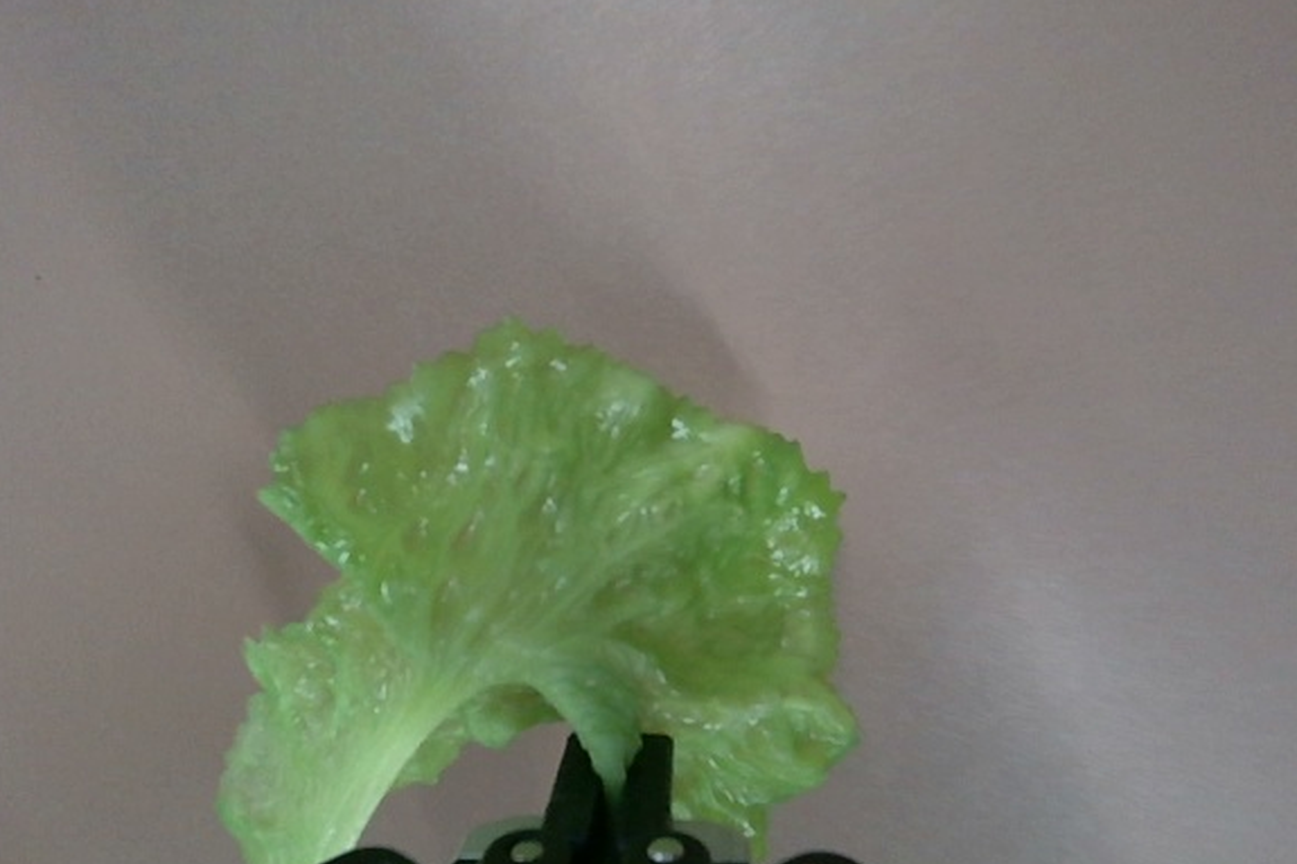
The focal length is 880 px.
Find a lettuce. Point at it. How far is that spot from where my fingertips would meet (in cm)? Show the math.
Where the fingertips would meet: pixel (617, 818), depth ~ 16.4 cm
Lettuce: pixel (551, 592), depth ~ 14.7 cm
Forward = object depth - fingertip depth = 14.7 - 16.4 = -1.7 cm
Right of the fingertips ~ -1.0 cm
Down from the fingertips ~ -4.5 cm
Distance = sqrt(forward**2 + right**2 + down**2) = sqrt((-1.7)**2 + (-1.0)**2 + (-4.5)**2) = 4.9 cm
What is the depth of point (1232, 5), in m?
0.197
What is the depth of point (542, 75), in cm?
21.1
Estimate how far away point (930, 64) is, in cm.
20.4
